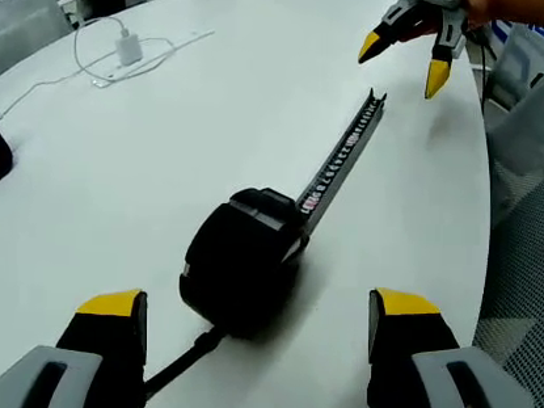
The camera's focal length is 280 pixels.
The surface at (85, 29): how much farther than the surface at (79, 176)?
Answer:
around 412 millimetres
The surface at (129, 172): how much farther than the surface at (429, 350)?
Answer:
around 197 millimetres
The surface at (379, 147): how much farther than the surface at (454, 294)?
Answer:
around 107 millimetres
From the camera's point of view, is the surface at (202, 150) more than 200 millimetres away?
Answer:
yes
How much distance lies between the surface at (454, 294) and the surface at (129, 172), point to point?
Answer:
around 337 millimetres
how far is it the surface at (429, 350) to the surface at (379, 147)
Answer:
around 266 millimetres
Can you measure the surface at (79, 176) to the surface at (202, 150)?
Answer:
around 151 millimetres
